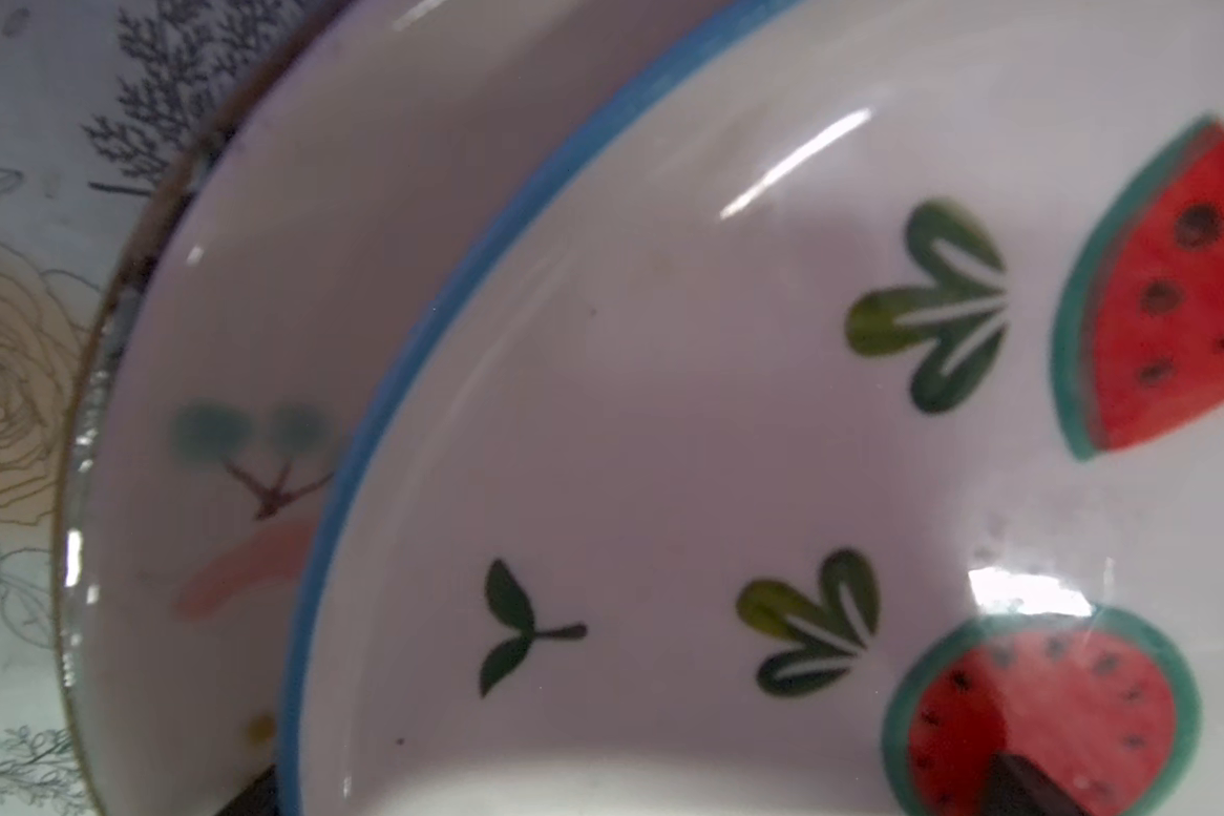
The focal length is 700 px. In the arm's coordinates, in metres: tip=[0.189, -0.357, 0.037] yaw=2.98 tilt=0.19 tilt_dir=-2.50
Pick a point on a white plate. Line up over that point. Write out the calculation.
White plate: at (1180, 461)
Spot straight below the gripper: (650, 797)
Offset right in the picture ≈ 0.063 m
Offset up in the picture ≈ 0.044 m
Picture right, in the arm's axes = (cos(yaw), sin(yaw)) = (cos(2.98), sin(2.98)) = (-0.987, 0.161)
Picture up, in the arm's axes = (-sin(yaw), cos(yaw)) = (-0.161, -0.987)
Move = offset right * picture right + offset up * picture up = 0.063 * (-0.987, 0.161) + 0.044 * (-0.161, -0.987) = (-0.069, -0.033) m
Target = tip + move = (0.189, -0.357) + (-0.069, -0.033) = (0.120, -0.390) m
Distance to move = sqrt((-0.069)^2 + (-0.033)^2) = 0.076 m
Already lined up (within 0.02 m)? 0.076 >= 0.02, so no
